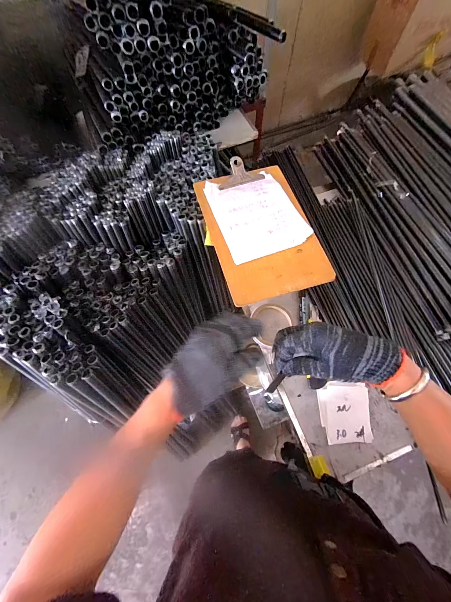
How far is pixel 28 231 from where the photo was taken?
23.80 inches

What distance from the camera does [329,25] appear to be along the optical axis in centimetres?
138.0

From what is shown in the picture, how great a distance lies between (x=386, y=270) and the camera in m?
0.536

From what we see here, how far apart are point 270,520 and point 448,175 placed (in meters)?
0.874

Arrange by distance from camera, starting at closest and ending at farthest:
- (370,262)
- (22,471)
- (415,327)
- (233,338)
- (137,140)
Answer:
(233,338) < (415,327) < (370,262) < (137,140) < (22,471)

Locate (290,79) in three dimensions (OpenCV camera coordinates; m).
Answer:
(0.419, -1.430, 1.613)

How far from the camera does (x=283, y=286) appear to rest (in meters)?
0.443

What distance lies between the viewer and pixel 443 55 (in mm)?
1627

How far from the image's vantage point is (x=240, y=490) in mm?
357

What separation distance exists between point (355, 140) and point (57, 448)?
173.7cm

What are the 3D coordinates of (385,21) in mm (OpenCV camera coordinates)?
(839, -1458, 1303)

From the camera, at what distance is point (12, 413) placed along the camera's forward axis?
1220mm

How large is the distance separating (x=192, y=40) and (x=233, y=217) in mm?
421

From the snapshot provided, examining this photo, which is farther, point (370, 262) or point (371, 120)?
point (371, 120)

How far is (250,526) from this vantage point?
32.3 centimetres

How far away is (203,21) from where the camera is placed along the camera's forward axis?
542mm

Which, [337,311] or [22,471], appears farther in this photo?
[22,471]

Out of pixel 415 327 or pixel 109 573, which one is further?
pixel 109 573

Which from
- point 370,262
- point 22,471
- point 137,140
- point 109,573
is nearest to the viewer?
point 370,262

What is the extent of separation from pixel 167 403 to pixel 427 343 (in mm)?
504

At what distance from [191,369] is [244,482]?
8.42 inches

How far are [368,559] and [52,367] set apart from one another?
61.8cm

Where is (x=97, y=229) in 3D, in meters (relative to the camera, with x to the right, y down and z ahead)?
(-0.322, -0.180, 0.627)
